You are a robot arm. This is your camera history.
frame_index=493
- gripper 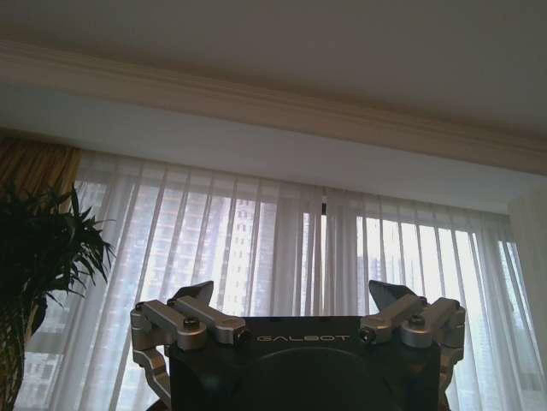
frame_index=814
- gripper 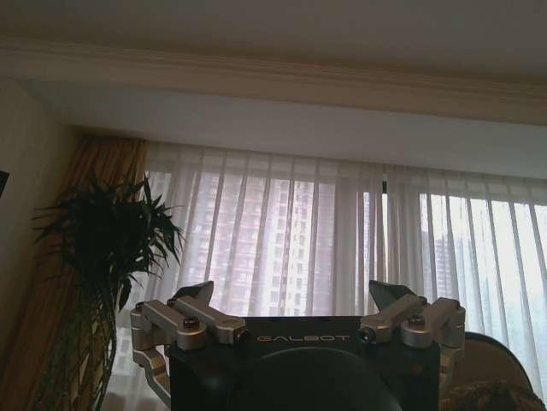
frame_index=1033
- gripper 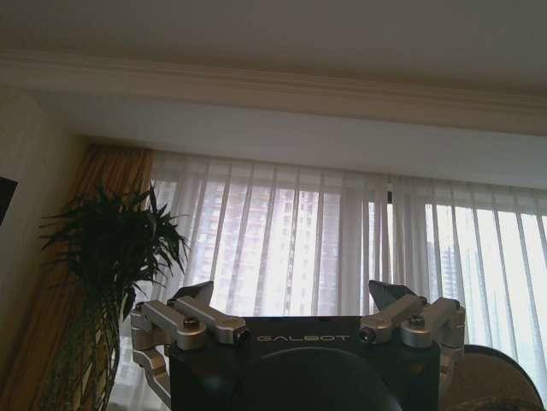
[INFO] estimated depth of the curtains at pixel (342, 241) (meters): 2.57
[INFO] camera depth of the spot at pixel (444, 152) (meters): 2.19
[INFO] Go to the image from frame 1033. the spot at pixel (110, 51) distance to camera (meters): 1.94
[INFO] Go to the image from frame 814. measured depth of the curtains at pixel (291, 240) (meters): 2.54
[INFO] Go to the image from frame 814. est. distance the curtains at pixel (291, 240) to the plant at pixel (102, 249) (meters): 1.31
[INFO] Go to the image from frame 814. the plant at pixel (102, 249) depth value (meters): 1.68
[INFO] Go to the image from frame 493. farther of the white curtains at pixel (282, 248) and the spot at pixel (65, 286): white curtains at pixel (282, 248)
